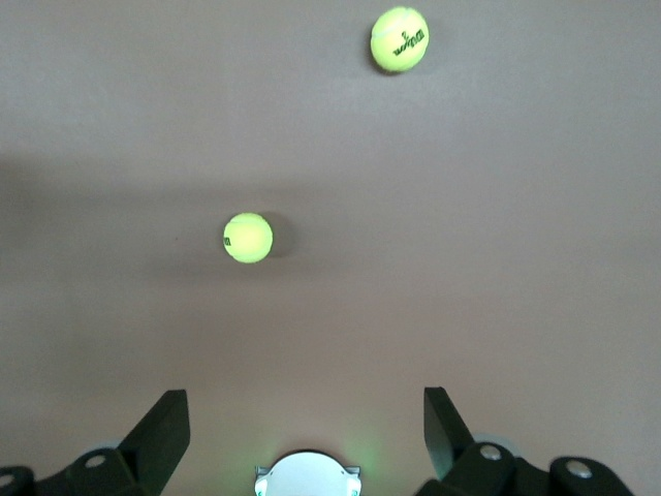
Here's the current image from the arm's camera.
Question: Of the two, pixel (510,39) and pixel (406,382), which one is farther back?
Answer: pixel (406,382)

Question: Of pixel (287,264) and pixel (65,463), which lies nearer to the camera?
Answer: pixel (287,264)

Question: How far does pixel (415,64) lie from the point of view of this shot, in cm?
Answer: 48.7 cm

Question: Estimate the true distance between pixel (406,382) and pixel (65,463). I need it in cm.
Answer: 61.7 cm

Question: Pixel (381,455) and pixel (88,138): which is further from the camera?
Answer: pixel (381,455)

Question: Give me the direct distance from pixel (381,455) to pixel (287,264). I need it in cm.
Answer: 38.7 cm

Question: Give an estimate of the distance between pixel (415,64) and pixel (510,39). I need it in cm.
Answer: 13.7 cm

